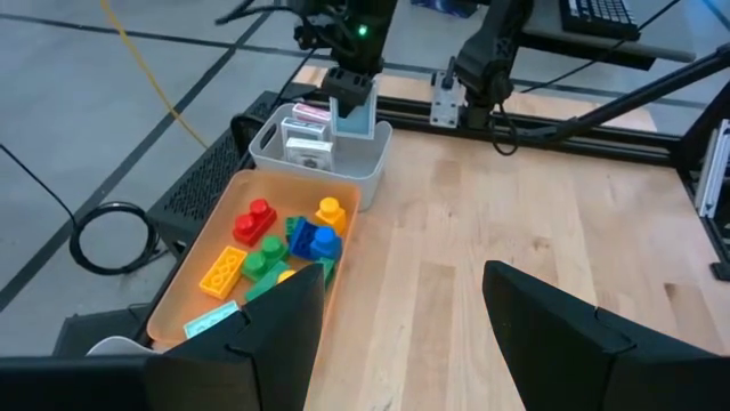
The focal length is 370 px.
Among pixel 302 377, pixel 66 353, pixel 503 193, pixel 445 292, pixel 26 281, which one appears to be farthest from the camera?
pixel 26 281

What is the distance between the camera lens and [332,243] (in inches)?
18.65

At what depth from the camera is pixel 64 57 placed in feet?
8.17

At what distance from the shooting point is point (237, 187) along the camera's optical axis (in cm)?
53.6

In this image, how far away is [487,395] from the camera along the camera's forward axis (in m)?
0.41

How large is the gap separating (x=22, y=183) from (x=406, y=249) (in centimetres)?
210.3

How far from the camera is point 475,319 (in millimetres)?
462

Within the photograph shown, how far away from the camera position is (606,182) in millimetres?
619

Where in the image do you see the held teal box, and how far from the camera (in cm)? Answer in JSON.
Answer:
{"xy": [355, 114], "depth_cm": 53.2}

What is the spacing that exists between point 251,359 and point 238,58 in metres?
2.83

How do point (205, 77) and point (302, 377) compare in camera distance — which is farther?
point (205, 77)

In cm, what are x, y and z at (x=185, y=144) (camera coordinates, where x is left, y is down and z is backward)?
(96.8, -34.6, -195.0)

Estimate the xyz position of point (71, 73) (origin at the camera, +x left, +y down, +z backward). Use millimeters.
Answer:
(1923, -882, -2370)

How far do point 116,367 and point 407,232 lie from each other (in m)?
0.52

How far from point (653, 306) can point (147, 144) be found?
2.18 m

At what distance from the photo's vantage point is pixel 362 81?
435 millimetres

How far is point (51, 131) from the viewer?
2002 millimetres

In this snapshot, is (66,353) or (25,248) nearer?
(66,353)
